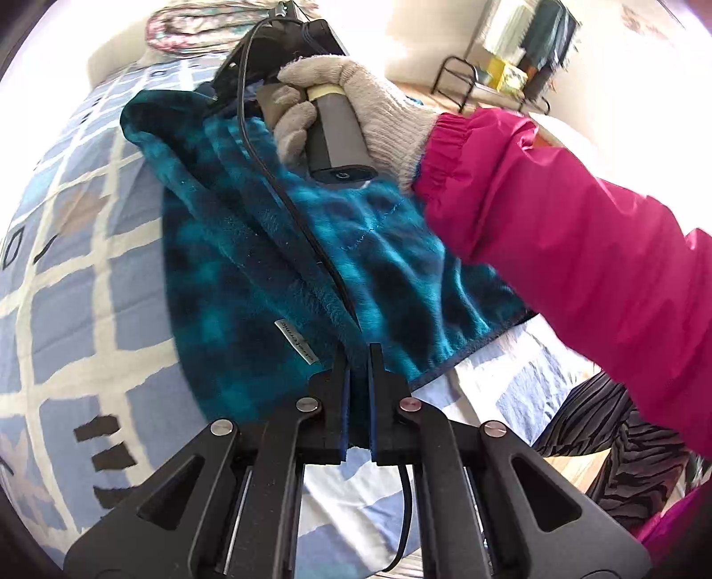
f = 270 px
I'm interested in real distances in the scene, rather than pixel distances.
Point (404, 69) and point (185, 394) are two hundred thirty-one centimetres apart.
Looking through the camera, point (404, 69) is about one hundred sixty-two centimetres away.
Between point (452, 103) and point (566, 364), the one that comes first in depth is point (566, 364).
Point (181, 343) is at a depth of nineteen centimetres.
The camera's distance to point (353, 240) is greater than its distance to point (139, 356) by ten centimetres.
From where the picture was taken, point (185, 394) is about seventeen centimetres away.
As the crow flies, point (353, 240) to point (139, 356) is twenty-three centimetres.
